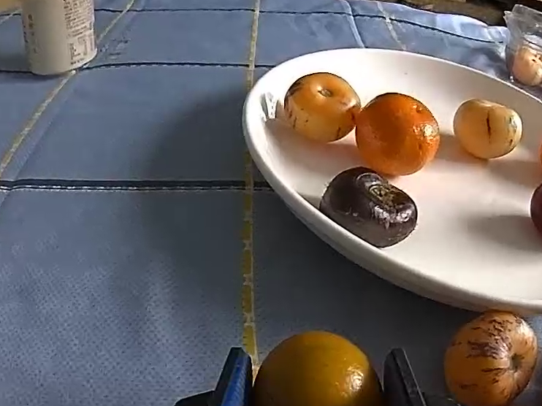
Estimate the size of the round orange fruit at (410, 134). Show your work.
True size ~ 4.7 cm
Edge pixels: (356, 134), (440, 134)
Apparent size = 440 - 356 = 84 px
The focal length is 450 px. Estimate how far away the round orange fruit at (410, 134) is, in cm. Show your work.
Distance = focal length * true size / apparent size = 450 * 4.7 / 84 = 25.2 cm
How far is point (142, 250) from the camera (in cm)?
20.2
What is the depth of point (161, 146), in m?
0.259
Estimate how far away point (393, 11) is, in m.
0.522
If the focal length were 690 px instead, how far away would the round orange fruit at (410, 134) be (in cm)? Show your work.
Distance = focal length * true size / apparent size = 690 * 4.7 / 84 = 38.6 cm
